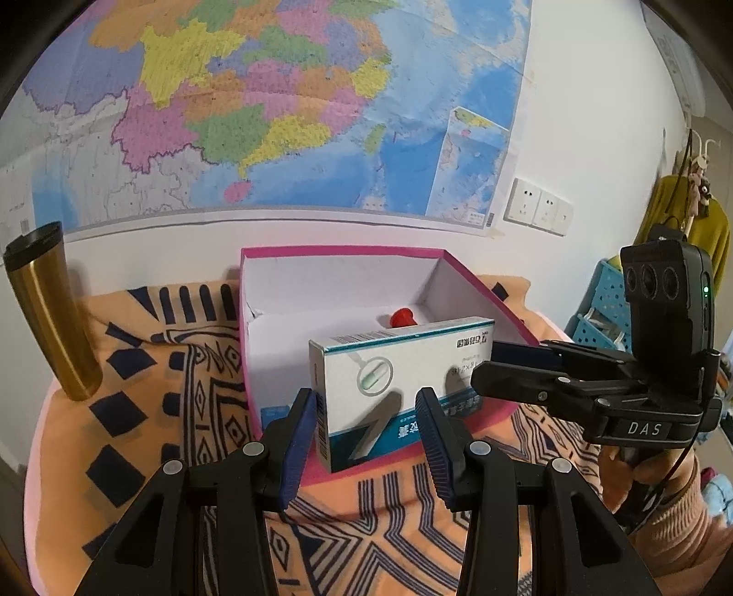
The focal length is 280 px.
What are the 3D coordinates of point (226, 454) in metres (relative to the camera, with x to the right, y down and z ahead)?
(-0.129, 0.120, 0.215)

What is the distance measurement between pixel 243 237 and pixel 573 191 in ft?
2.26

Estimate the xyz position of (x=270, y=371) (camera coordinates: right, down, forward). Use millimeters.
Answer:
(-109, 55, 303)

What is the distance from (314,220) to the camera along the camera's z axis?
0.36 m

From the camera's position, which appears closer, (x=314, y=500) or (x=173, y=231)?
(x=314, y=500)

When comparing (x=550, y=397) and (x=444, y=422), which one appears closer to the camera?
(x=444, y=422)

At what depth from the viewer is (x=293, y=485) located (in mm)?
73

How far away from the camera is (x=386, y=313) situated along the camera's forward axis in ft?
1.41

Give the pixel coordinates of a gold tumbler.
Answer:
[51, 312]

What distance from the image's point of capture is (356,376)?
0.380 ft

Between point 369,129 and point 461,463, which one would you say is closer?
point 461,463

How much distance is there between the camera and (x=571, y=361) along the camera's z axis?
157 mm

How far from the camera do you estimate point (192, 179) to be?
26.1 centimetres

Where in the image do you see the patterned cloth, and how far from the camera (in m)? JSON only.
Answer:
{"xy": [367, 518], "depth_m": 0.189}

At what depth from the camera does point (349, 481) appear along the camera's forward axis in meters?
0.23

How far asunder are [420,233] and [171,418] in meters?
0.42

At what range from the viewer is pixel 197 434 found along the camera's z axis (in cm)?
22.3

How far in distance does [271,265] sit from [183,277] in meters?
0.14

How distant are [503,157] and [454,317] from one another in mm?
295

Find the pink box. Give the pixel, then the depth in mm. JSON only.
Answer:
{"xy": [339, 251], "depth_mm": 350}
